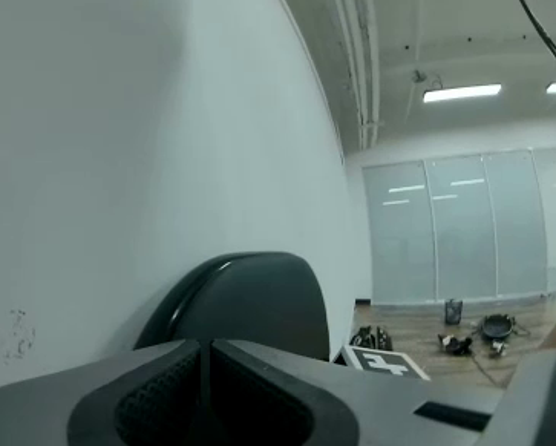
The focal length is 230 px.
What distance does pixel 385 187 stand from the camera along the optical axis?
3.662 m

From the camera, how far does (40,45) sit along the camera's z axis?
0.061m

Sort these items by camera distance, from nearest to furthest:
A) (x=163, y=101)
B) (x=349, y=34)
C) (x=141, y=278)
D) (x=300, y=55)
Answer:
(x=141, y=278) < (x=163, y=101) < (x=300, y=55) < (x=349, y=34)

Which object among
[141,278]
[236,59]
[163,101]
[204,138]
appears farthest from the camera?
[236,59]

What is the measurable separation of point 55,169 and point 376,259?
392.0cm

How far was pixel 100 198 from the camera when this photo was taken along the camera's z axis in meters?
0.099

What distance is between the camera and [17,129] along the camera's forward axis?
56 millimetres

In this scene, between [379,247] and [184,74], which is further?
[379,247]

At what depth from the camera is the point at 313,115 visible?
3.247ft

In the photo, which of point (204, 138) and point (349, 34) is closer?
point (204, 138)

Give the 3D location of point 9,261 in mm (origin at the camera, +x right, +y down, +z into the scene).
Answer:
(-106, 16, 53)

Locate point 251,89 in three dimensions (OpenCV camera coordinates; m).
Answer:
(-0.031, -0.207, 0.335)

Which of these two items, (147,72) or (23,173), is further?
(147,72)

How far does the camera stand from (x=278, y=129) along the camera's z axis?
0.439 metres

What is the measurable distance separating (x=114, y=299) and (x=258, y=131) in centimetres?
30.1

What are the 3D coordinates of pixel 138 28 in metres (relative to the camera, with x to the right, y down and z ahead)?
(-0.096, -0.156, 0.127)

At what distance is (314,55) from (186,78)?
8.958 feet

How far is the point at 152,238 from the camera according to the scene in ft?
0.440

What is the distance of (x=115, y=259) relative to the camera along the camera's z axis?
0.348 ft

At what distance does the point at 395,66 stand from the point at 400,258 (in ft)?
8.817

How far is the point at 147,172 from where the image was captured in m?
0.134

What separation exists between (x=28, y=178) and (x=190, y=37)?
21.9 centimetres

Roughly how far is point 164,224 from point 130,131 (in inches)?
2.67
